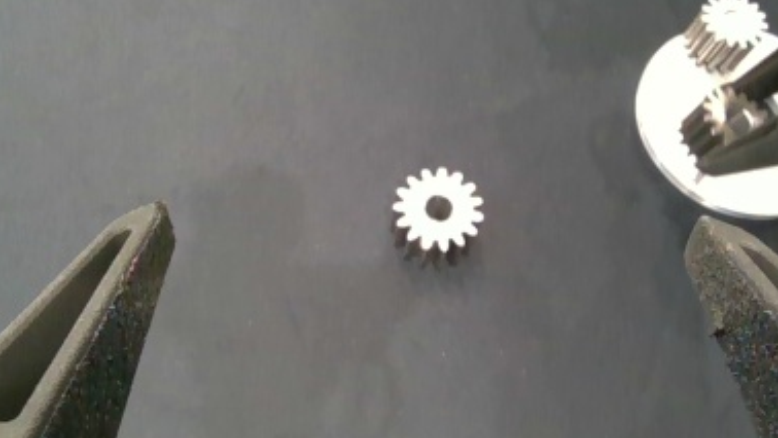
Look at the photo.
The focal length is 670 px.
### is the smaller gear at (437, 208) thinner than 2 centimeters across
Nope

